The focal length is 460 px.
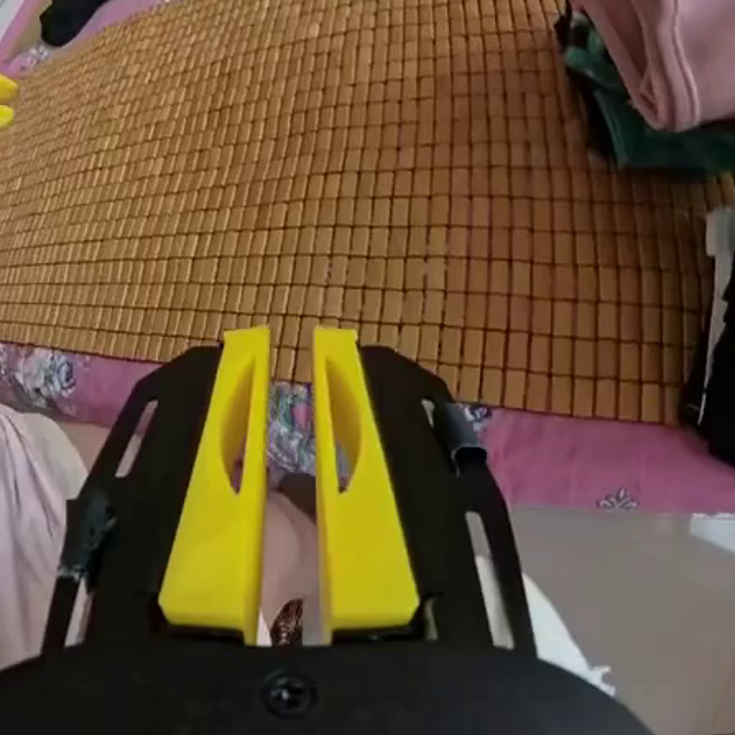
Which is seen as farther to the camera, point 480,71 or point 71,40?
point 71,40

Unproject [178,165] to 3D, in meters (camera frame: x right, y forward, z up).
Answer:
(-0.301, 0.656, 0.327)

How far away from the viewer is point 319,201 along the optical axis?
571 mm

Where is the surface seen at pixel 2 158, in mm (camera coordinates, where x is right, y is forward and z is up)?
(-931, 863, 533)

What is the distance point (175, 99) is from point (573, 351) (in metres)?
0.76

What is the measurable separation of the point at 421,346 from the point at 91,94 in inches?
36.47

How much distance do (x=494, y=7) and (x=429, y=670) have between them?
781 mm

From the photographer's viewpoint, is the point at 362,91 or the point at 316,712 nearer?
the point at 316,712

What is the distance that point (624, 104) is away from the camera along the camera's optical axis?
39.6 centimetres

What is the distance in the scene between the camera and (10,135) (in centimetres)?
87.2

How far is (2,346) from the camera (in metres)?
0.72

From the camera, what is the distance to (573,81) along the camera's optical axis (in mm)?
502

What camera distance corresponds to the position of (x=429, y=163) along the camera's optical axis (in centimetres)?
53.9

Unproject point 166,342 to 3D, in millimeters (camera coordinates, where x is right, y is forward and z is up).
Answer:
(-278, 598, 32)

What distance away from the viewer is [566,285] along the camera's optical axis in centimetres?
47.4

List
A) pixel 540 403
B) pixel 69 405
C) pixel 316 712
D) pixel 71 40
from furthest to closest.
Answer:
pixel 71 40 > pixel 69 405 > pixel 540 403 > pixel 316 712

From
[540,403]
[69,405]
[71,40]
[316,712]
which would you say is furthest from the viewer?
[71,40]

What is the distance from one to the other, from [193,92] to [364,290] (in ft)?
1.69

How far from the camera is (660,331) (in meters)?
0.44

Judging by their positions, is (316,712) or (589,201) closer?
(316,712)

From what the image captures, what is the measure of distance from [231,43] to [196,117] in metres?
0.17

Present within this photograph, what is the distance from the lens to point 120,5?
847 millimetres

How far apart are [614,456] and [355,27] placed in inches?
27.59
